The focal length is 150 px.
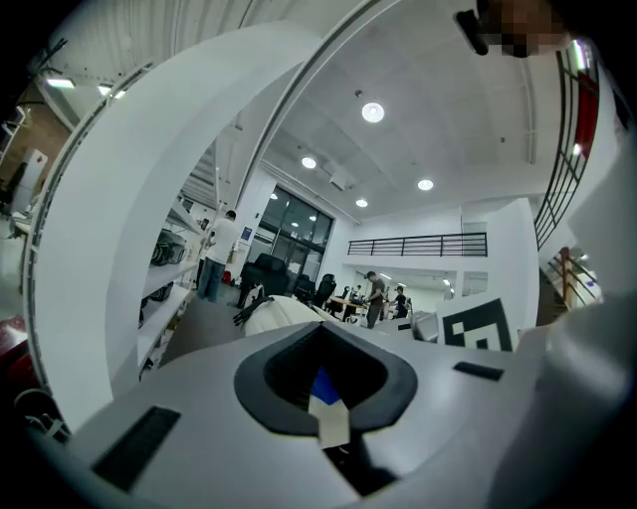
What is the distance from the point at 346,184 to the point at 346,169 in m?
0.811

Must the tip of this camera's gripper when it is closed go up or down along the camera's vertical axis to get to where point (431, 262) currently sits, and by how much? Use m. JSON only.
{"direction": "down", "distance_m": 0.431}

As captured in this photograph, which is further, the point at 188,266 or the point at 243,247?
the point at 243,247

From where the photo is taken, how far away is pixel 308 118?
159.96 inches

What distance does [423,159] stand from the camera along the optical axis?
161.92 inches

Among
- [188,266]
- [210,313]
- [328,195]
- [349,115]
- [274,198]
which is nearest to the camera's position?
[210,313]

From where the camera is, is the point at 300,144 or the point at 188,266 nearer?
the point at 188,266

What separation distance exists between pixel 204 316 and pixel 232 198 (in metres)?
3.793

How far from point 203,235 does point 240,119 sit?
60.97 inches

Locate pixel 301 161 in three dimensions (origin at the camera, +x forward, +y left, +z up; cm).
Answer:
(588.2, 78.3, 376.6)

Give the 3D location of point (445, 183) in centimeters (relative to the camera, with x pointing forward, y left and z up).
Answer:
(446.8, -481.7, 252.0)

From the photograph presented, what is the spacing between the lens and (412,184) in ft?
17.139

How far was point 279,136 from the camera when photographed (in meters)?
4.870

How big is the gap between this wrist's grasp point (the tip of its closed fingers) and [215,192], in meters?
1.721

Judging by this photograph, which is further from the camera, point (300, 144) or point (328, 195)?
point (328, 195)

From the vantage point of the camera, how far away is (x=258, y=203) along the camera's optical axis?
5.330 metres

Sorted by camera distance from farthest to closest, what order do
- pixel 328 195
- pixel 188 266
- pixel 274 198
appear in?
pixel 328 195 → pixel 274 198 → pixel 188 266

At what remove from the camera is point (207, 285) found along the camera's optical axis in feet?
7.792

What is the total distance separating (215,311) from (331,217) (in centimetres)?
734.2

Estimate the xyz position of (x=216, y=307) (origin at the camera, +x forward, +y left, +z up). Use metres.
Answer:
(0.572, 0.462, -0.264)

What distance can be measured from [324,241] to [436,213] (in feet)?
16.847

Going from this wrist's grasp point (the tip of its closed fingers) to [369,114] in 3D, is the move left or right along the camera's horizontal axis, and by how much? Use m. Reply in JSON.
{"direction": "right", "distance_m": 1.165}

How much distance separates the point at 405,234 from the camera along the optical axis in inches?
226.87

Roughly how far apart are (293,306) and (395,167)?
6316 mm

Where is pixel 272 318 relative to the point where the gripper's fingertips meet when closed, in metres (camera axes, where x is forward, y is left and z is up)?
(0.202, 0.114, -0.104)

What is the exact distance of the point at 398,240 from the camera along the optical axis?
5.888 m

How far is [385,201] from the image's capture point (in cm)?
667.1
